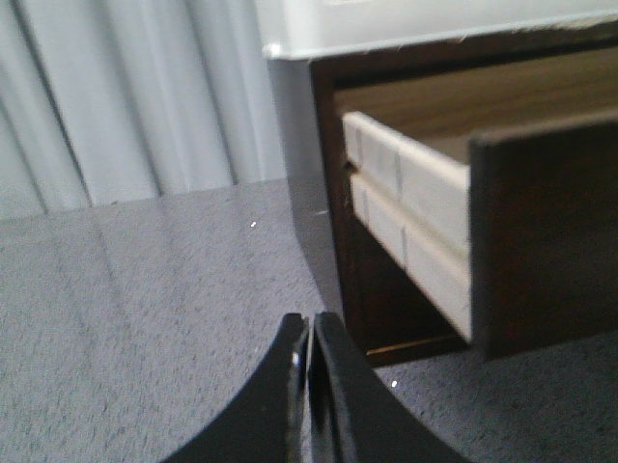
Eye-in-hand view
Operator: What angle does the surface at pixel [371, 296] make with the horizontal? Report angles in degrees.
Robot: 90
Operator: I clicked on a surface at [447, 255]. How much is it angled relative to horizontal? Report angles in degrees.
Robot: 82
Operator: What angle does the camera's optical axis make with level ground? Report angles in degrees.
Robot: 23
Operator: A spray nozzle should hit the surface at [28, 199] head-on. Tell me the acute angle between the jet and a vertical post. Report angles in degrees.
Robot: 88
